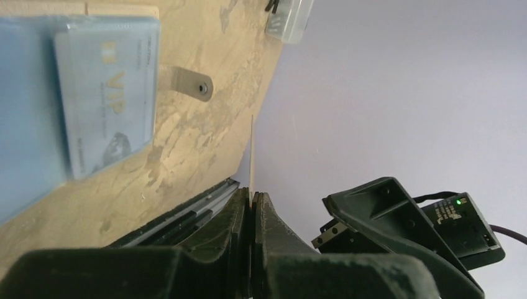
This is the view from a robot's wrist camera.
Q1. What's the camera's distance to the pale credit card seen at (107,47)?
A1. Somewhere near 144 mm.

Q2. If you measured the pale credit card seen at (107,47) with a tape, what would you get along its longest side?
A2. close to 92 mm

